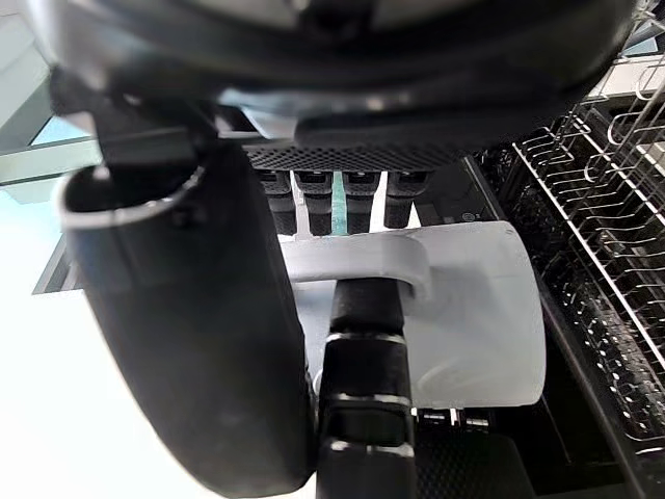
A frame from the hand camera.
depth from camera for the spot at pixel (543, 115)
Depth: 56 millimetres.
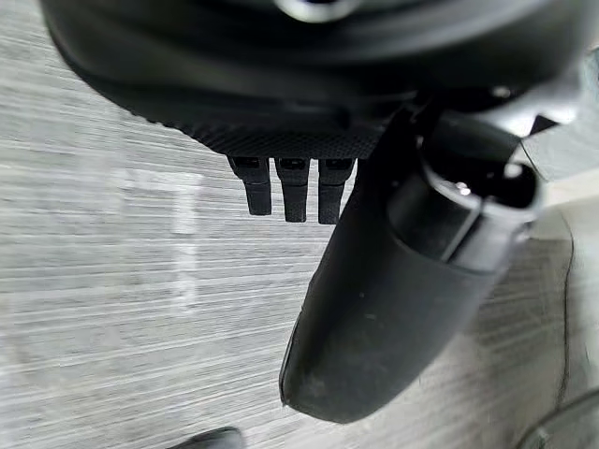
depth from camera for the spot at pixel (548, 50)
Depth: 40 millimetres.
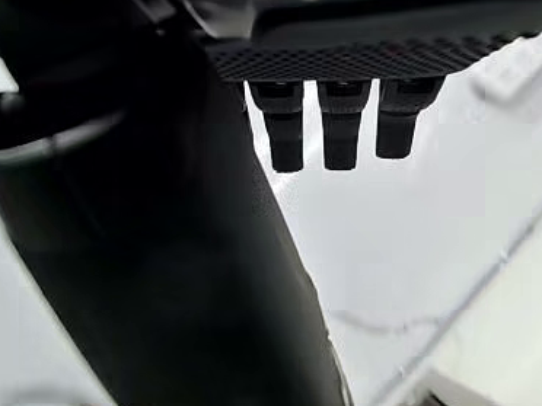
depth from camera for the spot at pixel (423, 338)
Depth: 537 millimetres.
